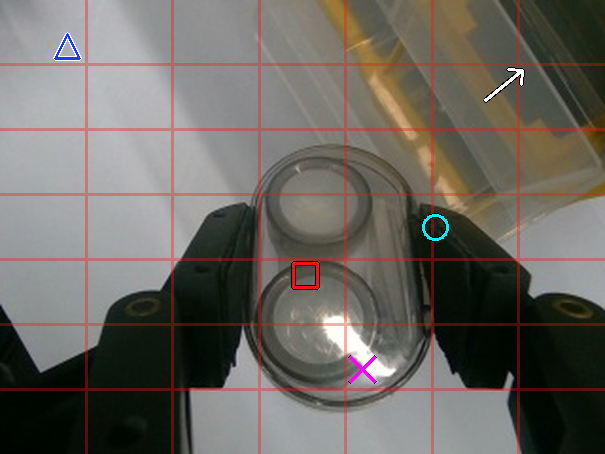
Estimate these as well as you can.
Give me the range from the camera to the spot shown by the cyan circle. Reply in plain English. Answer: The camera sees the spot shown by the cyan circle at a depth of 8.6 cm.
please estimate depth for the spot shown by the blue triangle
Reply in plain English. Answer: The spot shown by the blue triangle is at a depth of 33.2 cm.
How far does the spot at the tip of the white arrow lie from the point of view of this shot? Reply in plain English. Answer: The camera's distance to the spot at the tip of the white arrow comes out to 20.1 cm.
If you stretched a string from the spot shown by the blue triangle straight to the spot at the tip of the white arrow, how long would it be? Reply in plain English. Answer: The straight-line distance between the spot shown by the blue triangle and the spot at the tip of the white arrow is 33.6 cm.
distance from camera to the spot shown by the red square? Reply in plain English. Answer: Measured from the camera, the spot shown by the red square is 7.7 cm away.
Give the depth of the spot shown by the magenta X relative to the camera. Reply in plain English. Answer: The spot shown by the magenta X has a depth from the camera of 7.1 cm.
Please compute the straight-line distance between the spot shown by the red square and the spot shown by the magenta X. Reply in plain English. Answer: The distance of the spot shown by the red square from the spot shown by the magenta X is about 1.9 cm.
